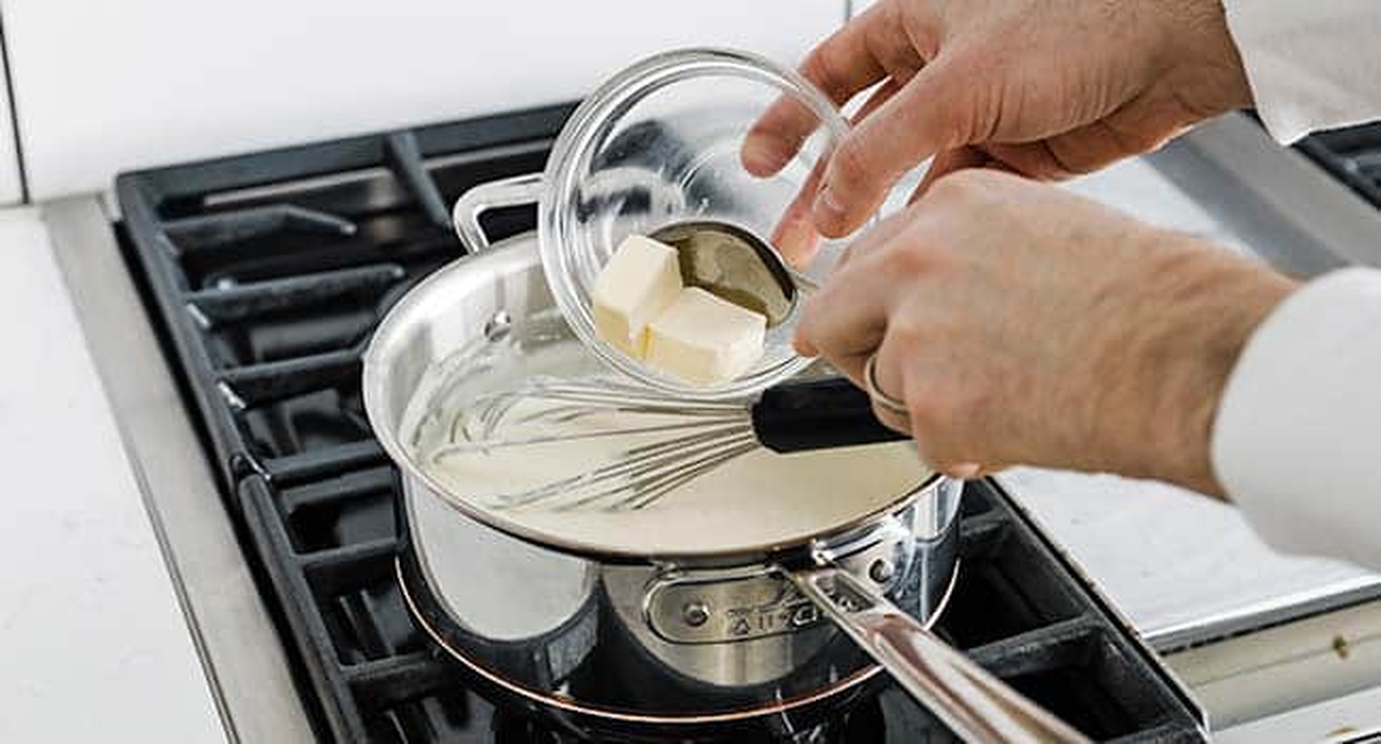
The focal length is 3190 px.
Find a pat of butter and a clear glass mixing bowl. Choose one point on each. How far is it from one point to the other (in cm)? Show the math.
Pat of butter: pixel (634, 292), depth ≈ 113.9 cm
Clear glass mixing bowl: pixel (674, 181), depth ≈ 124.6 cm
Difference across the image ≈ 4.8 cm
Depth difference = 124.6 - 113.9 = 10.7 cm
Distance = √(difference across the image² + depth difference²) = √(4.8² + 10.7²) = 11.7 cm
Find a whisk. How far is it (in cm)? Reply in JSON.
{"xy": [670, 419], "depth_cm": 118.7}
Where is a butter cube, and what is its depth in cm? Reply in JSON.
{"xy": [706, 339], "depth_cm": 114.1}
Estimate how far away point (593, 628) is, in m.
1.074
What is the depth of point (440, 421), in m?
1.198
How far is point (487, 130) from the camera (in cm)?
144.3
